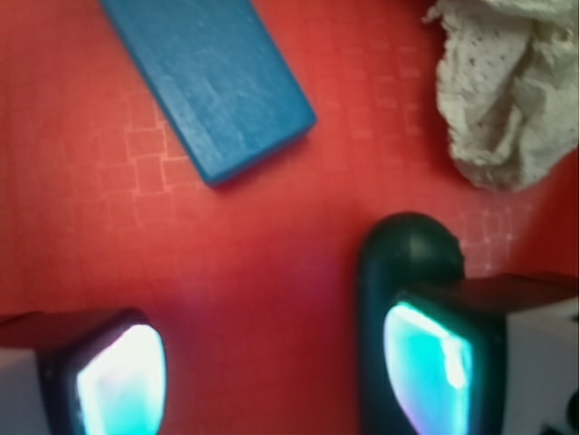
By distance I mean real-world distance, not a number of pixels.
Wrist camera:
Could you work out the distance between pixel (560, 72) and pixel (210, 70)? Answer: Roughly 7.9 cm
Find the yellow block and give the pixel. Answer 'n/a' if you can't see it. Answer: n/a
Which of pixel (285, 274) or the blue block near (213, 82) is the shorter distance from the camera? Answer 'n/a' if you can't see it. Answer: The blue block near (213, 82)
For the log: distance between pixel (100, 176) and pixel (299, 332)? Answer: Roughly 7.0 cm
